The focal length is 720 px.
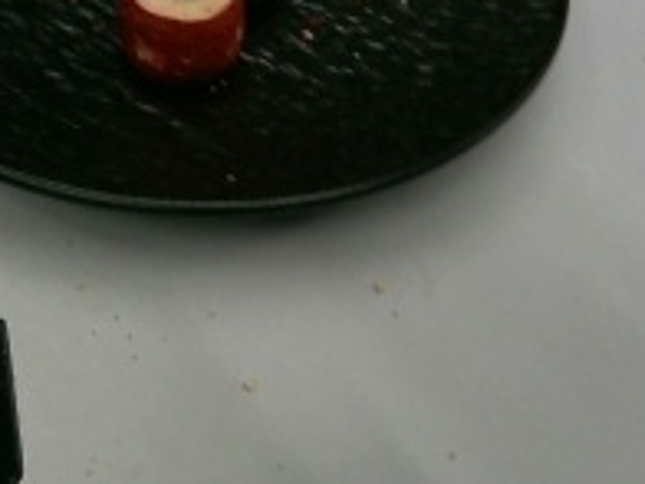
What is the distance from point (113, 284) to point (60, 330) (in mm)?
15

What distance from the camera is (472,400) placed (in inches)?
6.14

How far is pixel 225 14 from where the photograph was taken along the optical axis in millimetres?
169

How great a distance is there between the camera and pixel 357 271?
0.558 feet

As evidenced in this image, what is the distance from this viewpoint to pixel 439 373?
0.520 feet

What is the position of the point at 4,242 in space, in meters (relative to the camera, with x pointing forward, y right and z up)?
(0.159, -0.072, 0.000)

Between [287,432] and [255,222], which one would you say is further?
[255,222]

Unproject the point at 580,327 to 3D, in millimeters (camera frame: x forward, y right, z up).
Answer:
(171, 61, -20)

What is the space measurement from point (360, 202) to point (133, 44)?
0.218 feet

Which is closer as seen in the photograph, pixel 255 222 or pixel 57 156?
pixel 57 156

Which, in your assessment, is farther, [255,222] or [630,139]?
[630,139]

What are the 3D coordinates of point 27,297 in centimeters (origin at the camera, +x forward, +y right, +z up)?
(15.2, -6.4, -1.2)

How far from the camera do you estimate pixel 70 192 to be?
142 mm

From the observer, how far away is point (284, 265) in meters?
0.168

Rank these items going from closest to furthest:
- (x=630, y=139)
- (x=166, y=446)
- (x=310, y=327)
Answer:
(x=166, y=446)
(x=310, y=327)
(x=630, y=139)

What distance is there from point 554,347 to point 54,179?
0.382 ft

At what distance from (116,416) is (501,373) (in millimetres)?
84

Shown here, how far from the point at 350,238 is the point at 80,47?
0.276 ft

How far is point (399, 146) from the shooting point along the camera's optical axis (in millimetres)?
166

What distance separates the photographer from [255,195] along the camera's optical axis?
5.85 inches

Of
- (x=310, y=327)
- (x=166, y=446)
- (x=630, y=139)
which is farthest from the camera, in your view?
(x=630, y=139)

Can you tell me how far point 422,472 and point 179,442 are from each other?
0.164 feet

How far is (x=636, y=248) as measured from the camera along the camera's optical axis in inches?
7.39
